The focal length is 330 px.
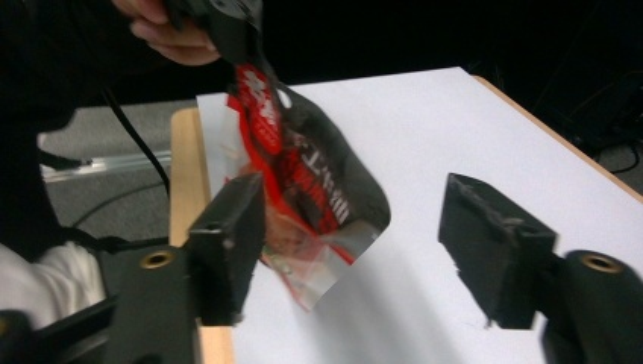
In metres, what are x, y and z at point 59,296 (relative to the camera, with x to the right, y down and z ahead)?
(-0.261, 0.115, 0.327)

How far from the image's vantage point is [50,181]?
4.125 ft

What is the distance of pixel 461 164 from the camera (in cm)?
44.1

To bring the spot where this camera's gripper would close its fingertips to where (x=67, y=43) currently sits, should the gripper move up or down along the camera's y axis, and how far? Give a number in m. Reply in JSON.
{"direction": "up", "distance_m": 0.119}

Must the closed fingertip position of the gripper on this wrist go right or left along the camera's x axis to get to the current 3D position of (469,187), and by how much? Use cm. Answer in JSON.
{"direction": "right", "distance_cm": 3.1}

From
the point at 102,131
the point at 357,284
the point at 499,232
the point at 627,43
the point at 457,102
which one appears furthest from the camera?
the point at 102,131

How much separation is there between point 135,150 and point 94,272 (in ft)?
3.876

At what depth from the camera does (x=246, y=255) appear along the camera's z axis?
0.260 feet

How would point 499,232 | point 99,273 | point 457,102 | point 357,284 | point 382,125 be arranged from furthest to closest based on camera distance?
point 457,102 > point 382,125 > point 99,273 > point 357,284 > point 499,232

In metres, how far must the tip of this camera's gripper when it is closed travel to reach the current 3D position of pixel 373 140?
0.370

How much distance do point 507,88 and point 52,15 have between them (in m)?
1.685

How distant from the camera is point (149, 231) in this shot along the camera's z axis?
3.692 ft

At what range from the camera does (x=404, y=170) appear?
428 mm

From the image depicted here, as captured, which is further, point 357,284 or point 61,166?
point 61,166

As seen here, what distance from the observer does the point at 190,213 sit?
38.2 centimetres

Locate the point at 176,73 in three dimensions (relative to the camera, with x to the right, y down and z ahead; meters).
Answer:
(-0.602, -0.451, 1.369)

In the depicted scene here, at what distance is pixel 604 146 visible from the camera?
1.486 metres

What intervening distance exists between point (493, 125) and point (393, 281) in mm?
337

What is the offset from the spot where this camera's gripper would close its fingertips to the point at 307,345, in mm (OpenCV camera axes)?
(-20, 127, 157)

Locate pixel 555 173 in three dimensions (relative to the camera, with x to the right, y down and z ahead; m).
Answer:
(0.313, -0.011, 0.436)

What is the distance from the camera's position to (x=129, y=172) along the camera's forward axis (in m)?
1.328

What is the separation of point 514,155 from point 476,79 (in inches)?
9.31

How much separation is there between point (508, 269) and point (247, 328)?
9.99 inches

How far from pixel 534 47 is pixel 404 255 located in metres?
1.427

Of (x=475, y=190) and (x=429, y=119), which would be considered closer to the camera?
(x=475, y=190)

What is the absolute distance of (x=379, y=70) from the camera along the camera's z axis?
1.418 m
